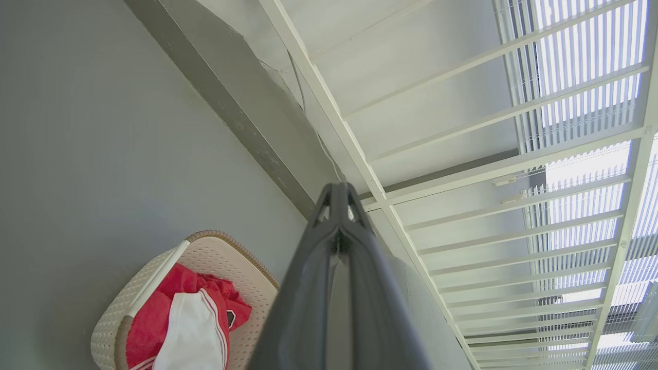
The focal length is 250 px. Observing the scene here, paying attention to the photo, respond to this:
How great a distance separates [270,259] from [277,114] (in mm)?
433

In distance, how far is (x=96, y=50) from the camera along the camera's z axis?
1.428 ft

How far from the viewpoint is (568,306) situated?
1200mm

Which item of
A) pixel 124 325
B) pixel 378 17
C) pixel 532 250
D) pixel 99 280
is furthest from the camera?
pixel 532 250

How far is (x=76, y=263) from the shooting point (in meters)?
0.33

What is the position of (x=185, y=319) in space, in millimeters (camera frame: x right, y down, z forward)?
(-218, 219, 375)

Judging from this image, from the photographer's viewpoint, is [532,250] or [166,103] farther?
[532,250]

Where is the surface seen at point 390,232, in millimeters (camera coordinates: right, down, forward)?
(327, 290, 1307)

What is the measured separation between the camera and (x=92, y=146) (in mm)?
389

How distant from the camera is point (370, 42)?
0.83m

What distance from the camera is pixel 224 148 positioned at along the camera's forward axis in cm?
64.5

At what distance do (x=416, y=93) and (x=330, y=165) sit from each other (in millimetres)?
423

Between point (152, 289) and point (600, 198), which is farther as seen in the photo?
point (600, 198)

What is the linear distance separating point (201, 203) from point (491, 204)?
1.07m

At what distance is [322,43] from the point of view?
834 millimetres

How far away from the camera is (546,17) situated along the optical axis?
0.65m

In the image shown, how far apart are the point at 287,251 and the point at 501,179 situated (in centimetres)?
80.5

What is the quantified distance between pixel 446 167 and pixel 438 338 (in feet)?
2.33

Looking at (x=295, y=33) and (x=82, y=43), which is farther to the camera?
(x=295, y=33)

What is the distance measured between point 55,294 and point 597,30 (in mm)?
1274

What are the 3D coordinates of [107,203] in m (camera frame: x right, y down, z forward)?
(-0.351, 0.043, 0.385)

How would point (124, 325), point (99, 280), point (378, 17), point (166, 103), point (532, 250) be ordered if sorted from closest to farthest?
point (124, 325) < point (99, 280) < point (166, 103) < point (378, 17) < point (532, 250)

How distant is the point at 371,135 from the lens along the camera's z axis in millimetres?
1059
